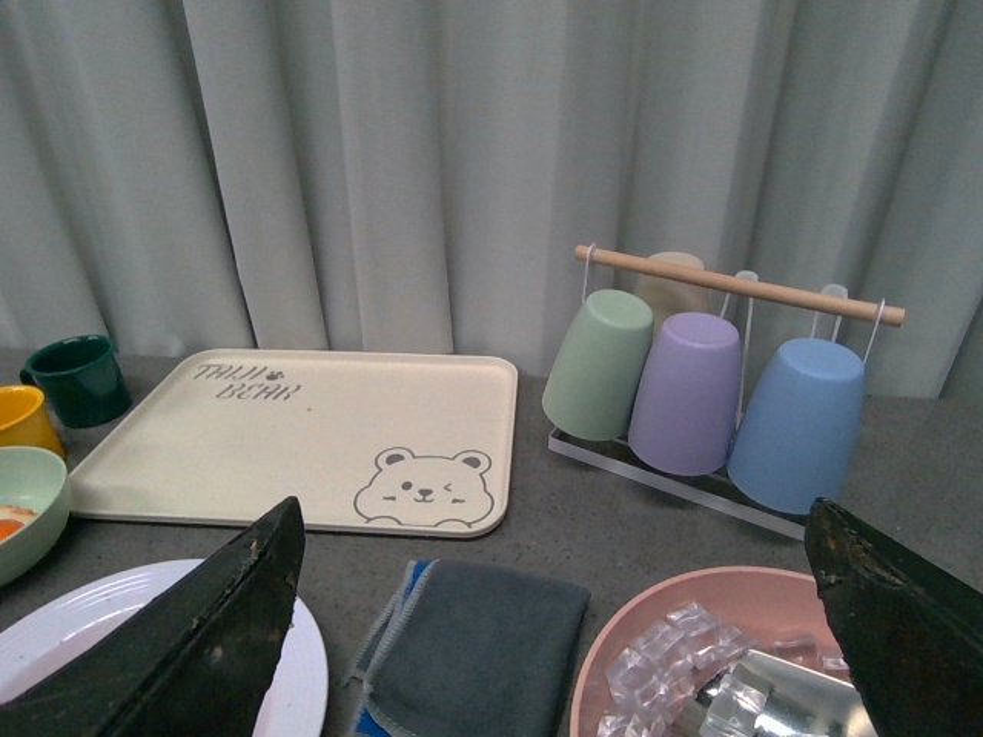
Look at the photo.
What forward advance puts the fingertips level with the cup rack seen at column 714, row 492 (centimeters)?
Still 30.6 centimeters.

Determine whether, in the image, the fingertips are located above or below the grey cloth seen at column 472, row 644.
In the image, the fingertips are above the grey cloth seen at column 472, row 644.

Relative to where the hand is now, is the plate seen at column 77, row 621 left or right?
It's left for the plate seen at column 77, row 621.

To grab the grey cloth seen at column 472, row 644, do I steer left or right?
My answer: left.

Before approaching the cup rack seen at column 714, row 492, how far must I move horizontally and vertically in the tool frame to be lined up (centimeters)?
Shift 17.2 centimeters to the right and 26.0 centimeters down.

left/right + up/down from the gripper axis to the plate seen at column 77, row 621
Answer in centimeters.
The sideways and vertical offset from the gripper's axis to the plate seen at column 77, row 621 is 26.9 centimeters to the left and 25.4 centimeters down.

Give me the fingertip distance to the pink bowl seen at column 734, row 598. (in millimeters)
272 millimeters away.

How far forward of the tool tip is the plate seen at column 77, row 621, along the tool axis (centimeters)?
Something like 17.5 centimeters.

